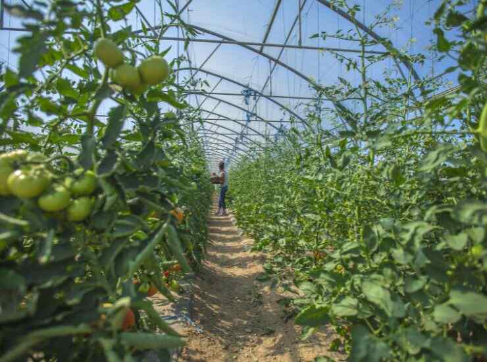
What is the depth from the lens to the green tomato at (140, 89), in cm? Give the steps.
Opposite edges: (132, 93), (147, 85)
True size across the line of sight: about 4.0 cm
Size in the image = sqrt((147 - 132)^2 + (93 - 85)^2) = 17 px
Focal length: about 340 px
Depth = focal length * true size / size in the image = 340 * 4.0 / 17 = 80.0 cm
